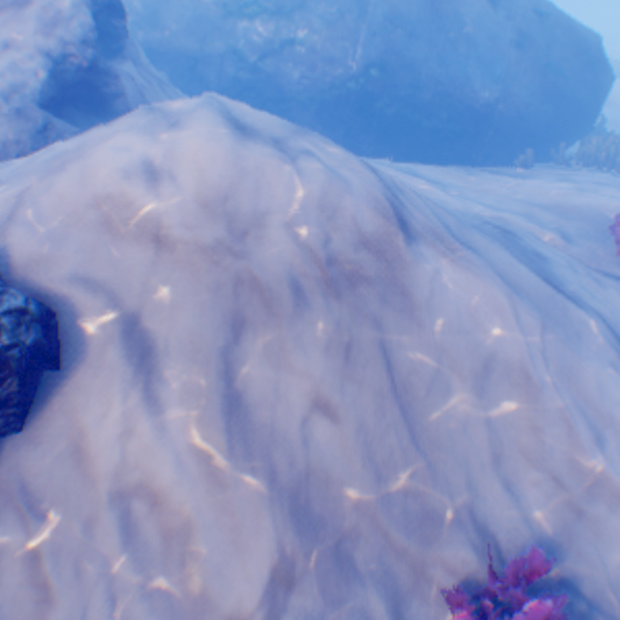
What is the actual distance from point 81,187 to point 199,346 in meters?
1.89

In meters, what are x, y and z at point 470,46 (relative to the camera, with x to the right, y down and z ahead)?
(3.77, -6.20, 14.46)

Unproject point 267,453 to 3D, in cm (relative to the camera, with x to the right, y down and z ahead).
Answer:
(-31, 113, 577)

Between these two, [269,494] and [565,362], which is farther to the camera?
[565,362]

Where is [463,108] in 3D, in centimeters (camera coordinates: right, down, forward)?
(367, -480, 1483)

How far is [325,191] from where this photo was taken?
6.30 m

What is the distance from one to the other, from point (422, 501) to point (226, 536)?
1700mm

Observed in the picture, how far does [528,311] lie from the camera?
7.10 metres

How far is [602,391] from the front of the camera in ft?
23.7

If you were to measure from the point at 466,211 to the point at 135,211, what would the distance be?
604 centimetres

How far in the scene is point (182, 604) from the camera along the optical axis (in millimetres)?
5588

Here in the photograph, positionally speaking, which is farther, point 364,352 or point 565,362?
point 565,362

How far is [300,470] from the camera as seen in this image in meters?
5.80

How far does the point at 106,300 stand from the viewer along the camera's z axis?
5.84 metres

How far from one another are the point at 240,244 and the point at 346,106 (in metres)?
10.2

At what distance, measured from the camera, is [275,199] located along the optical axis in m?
6.14

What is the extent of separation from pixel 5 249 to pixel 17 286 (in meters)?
0.43

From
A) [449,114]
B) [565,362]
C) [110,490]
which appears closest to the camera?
[110,490]

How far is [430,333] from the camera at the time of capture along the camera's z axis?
6312 millimetres

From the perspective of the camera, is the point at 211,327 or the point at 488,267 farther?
the point at 488,267

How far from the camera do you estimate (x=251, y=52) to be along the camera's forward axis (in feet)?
50.3

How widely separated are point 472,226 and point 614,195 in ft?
18.9

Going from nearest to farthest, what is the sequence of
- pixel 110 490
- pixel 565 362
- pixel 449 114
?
pixel 110 490 → pixel 565 362 → pixel 449 114
